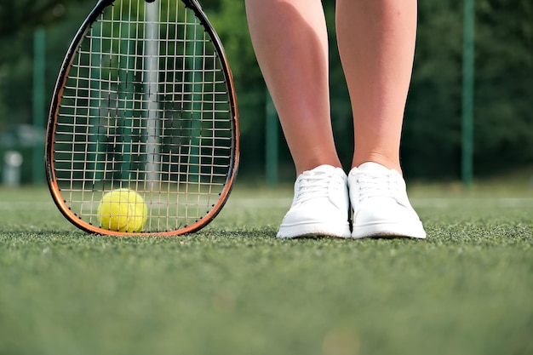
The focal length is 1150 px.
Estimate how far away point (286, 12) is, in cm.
154.2
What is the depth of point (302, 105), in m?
1.541
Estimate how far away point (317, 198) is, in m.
1.495
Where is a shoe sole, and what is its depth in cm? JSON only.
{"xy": [313, 231], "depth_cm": 147.1}
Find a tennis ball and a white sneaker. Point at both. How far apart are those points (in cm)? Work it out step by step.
Tennis ball: pixel (123, 211), depth: about 167.7 cm
White sneaker: pixel (381, 203), depth: about 146.1 cm
Gap in the image plane: about 35.5 cm
Depth gap = 167.7 - 146.1 = 21.6 cm
Distance = sqrt(gap in the image plane^2 + depth gap^2) = sqrt(35.5^2 + 21.6^2) = 41.6 cm
